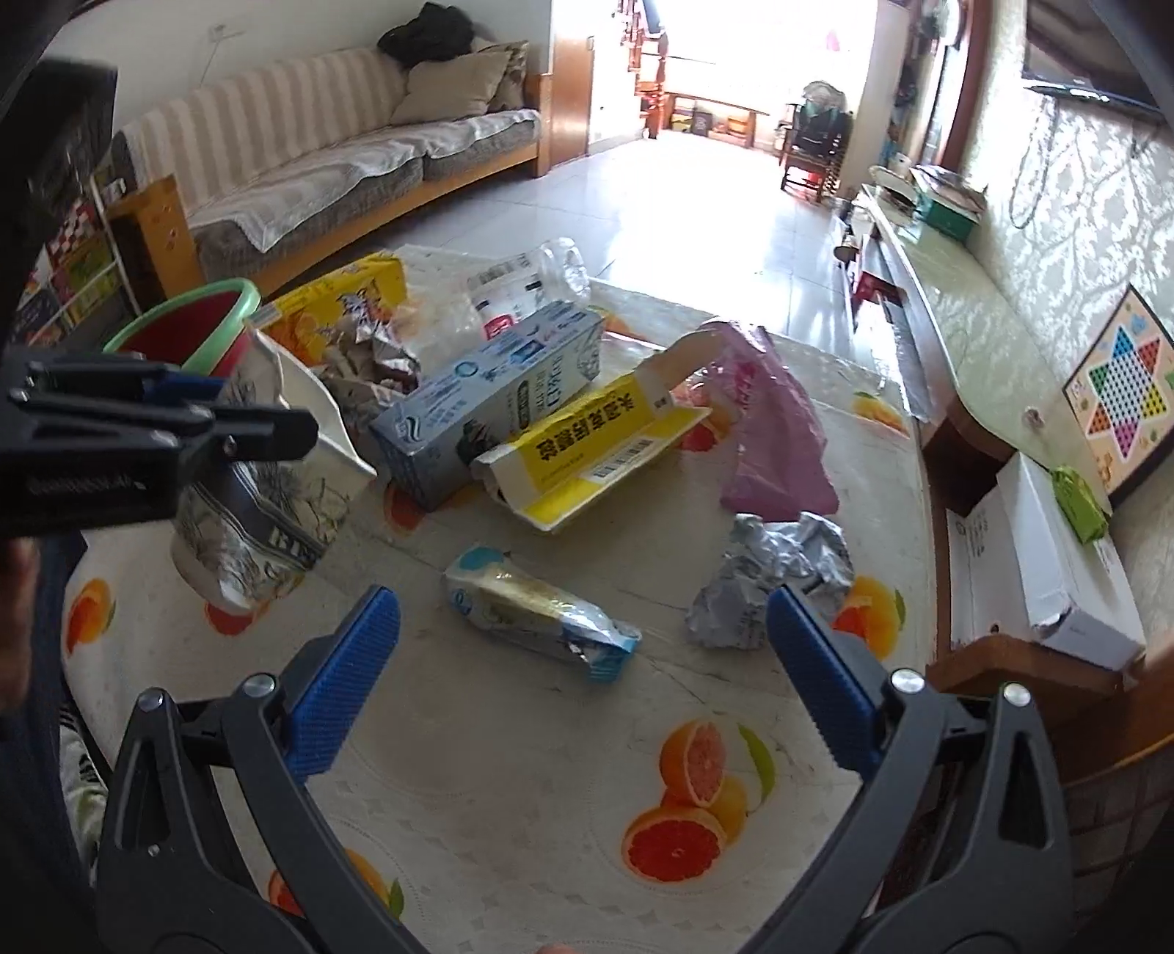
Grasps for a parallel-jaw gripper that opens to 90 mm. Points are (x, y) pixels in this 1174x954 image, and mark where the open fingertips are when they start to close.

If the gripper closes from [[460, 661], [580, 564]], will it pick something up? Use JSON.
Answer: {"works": false, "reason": "blocked"}

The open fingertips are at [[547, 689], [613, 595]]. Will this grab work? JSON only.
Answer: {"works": true}

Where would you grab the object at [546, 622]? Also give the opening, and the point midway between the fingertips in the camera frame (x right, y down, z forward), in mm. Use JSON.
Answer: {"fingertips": [[519, 672], [582, 576]], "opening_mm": 54, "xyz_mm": [-14, 71, 188]}

